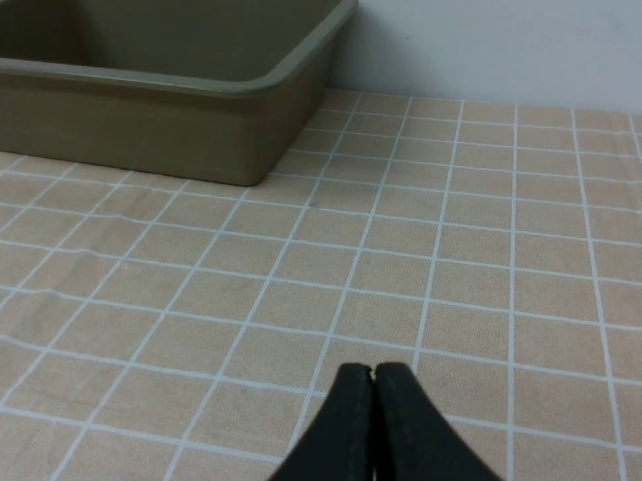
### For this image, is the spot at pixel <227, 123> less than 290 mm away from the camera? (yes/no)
no

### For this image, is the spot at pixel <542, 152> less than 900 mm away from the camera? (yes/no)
yes

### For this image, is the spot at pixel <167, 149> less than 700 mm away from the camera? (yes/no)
yes

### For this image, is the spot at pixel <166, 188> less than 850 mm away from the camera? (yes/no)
yes

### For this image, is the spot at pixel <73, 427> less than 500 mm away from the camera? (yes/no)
yes

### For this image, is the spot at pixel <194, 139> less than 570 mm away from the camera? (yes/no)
yes

